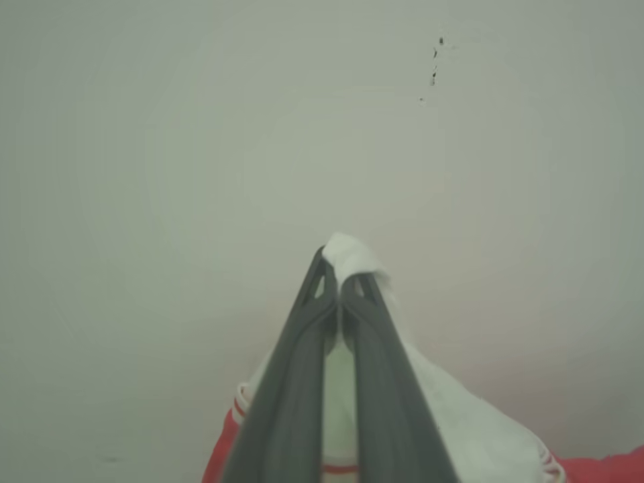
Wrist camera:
### Estimate the true distance between pixel (182, 370) and pixel (5, 314).
(a) 8.9 centimetres (b) 13.3 centimetres
(b)

### Estimate the true distance between pixel (153, 459) and pixel (448, 129).
(a) 37.5 centimetres (b) 74.4 centimetres
(a)

### Estimate the true distance between pixel (257, 102) and pixel (96, 281).
(a) 29.9 centimetres (b) 11.4 centimetres (c) 7.1 centimetres (d) 18.5 centimetres
(d)

### How far is pixel (448, 129) from where the picture was taken?
(a) 11.9 centimetres (b) 26.6 centimetres (c) 17.8 centimetres
(b)

### Guess how far pixel (5, 314) is from the lens.
(a) 44.6 centimetres (b) 25.1 centimetres
(b)

### So is pixel (257, 102) further from the camera than 14 centimetres, would you say?
(a) No (b) Yes
(b)

